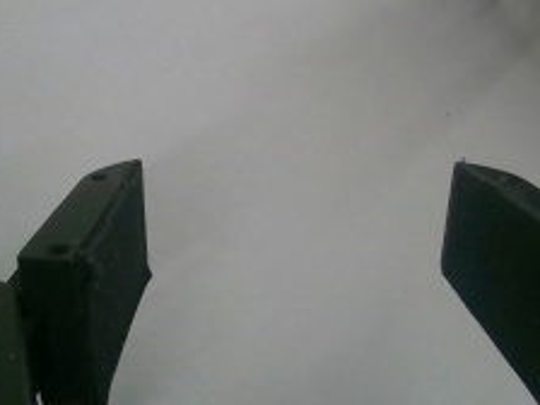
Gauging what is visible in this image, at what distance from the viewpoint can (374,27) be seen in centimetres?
26.3

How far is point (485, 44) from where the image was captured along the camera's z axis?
0.302 m

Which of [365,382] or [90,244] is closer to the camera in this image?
[90,244]

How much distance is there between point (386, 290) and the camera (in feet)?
0.645

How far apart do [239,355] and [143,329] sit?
0.031 meters

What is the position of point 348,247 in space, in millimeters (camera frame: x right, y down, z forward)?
(29, 17, 197)

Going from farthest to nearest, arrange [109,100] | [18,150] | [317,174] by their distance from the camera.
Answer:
[317,174] → [109,100] → [18,150]

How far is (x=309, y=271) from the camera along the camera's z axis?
0.185 meters

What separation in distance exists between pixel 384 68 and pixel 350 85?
0.089ft

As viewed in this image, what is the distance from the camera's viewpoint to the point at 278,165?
199 millimetres

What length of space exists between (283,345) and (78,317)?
10.7 centimetres

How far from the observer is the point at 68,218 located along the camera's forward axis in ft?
0.263

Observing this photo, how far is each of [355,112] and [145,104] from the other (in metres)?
0.094

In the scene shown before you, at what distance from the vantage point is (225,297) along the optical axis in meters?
0.167

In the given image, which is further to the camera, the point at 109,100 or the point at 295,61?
the point at 295,61

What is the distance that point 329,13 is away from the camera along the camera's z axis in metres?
0.252

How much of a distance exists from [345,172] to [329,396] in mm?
87

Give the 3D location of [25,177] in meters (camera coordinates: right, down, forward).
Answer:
(-0.074, -0.008, 0.155)

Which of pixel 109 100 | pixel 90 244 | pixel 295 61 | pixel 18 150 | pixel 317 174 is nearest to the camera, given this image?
pixel 90 244

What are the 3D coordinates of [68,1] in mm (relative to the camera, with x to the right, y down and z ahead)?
(-75, -75, 189)

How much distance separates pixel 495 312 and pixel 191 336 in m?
0.094

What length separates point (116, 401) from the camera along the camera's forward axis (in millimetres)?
141
